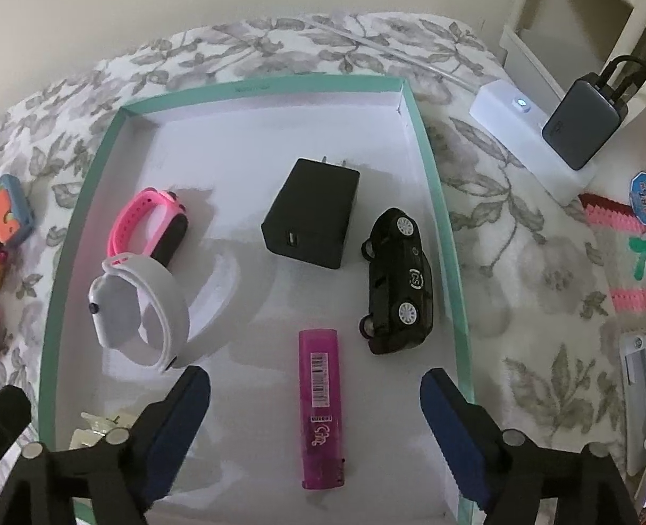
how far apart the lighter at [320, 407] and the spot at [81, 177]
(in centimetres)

26.5

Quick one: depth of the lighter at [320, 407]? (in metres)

0.143

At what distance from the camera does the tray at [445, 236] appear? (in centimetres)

16.4

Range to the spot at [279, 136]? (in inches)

8.8

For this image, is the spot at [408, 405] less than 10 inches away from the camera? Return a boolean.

true

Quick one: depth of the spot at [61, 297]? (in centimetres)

15.4

